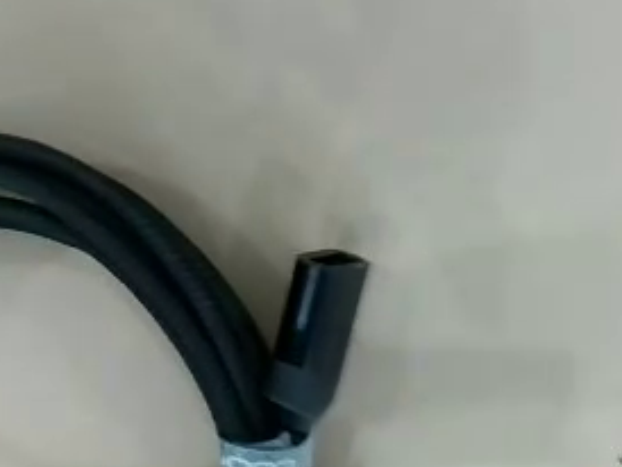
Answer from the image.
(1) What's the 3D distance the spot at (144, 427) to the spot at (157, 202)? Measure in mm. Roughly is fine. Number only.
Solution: 53
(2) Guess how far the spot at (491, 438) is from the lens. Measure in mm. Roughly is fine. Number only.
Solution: 172
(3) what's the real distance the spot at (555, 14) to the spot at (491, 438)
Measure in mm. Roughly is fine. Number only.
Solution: 90
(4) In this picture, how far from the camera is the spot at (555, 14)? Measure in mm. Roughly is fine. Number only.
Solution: 146
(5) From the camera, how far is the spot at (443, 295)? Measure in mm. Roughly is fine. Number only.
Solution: 165
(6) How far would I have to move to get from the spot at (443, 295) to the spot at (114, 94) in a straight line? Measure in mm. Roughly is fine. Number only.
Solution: 78
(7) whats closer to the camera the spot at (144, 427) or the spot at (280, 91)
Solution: spot at (280, 91)
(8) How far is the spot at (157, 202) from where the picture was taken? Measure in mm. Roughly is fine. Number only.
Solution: 166
